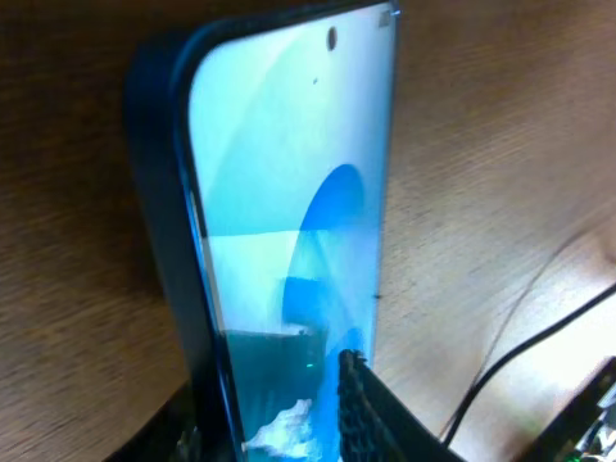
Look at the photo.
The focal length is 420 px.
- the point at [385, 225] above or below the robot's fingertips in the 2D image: above
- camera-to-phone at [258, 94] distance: 3 inches
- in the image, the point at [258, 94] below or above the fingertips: above
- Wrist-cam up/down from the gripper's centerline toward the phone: up
